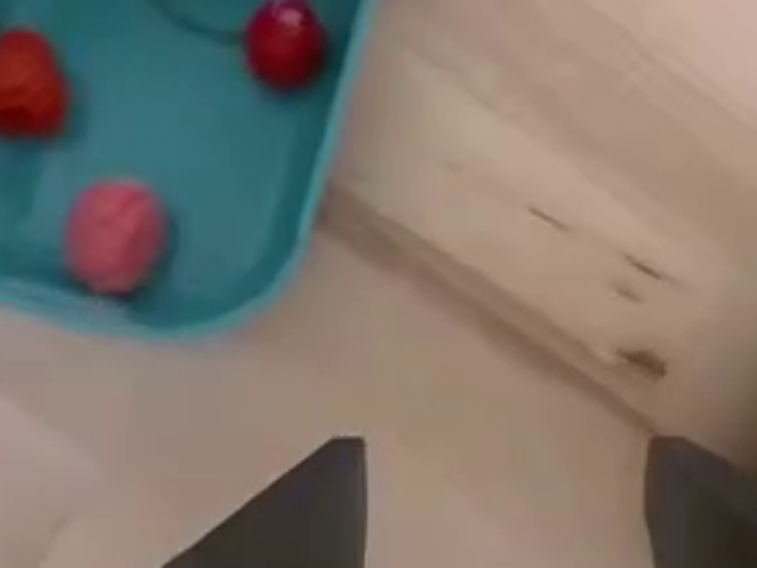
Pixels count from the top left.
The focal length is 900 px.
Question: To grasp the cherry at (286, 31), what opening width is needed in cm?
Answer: 2.1 cm

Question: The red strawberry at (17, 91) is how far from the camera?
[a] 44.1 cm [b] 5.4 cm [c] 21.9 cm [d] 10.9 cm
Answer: [c] 21.9 cm

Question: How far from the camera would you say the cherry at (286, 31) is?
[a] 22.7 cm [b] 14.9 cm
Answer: [a] 22.7 cm

